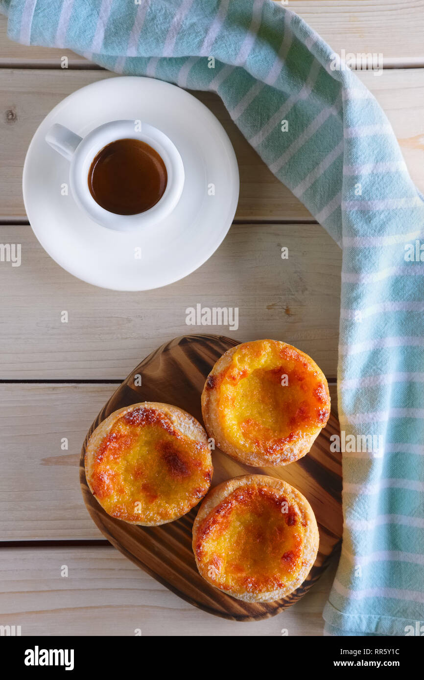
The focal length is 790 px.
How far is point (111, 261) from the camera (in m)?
0.477
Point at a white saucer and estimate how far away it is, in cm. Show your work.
Pixel: (153, 242)
Opposite edges: (64, 268), (205, 107)
Size in pixels = √((205 − 64)² + (268 − 107)²) = 214 px
True size ≈ 13.0 cm
Distance = focal length × true size / size in pixels = 790 × 13.0 / 214 = 48.0 cm
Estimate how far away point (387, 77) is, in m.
0.509
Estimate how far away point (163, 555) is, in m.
0.481
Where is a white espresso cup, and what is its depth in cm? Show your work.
Pixel: (90, 150)
Opposite edges: (45, 135), (179, 199)
Size in pixels = √((179 − 45)² + (199 − 135)²) = 148 px
True size ≈ 8.5 cm
Distance = focal length × true size / size in pixels = 790 × 8.5 / 148 = 45.4 cm
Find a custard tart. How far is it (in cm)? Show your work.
Pixel: (265, 402)
Opposite edges: (204, 421), (326, 383)
Size in pixels = √((326 − 204)² + (421 − 383)²) = 128 px
True size ≈ 7.4 cm
Distance = focal length × true size / size in pixels = 790 × 7.4 / 128 = 45.7 cm
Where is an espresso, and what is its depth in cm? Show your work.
Pixel: (127, 177)
Opposite edges: (88, 187), (165, 167)
Size in pixels = √((165 − 88)² + (187 − 167)²) = 80 px
True size ≈ 4.7 cm
Distance = focal length × true size / size in pixels = 790 × 4.7 / 80 = 46.4 cm
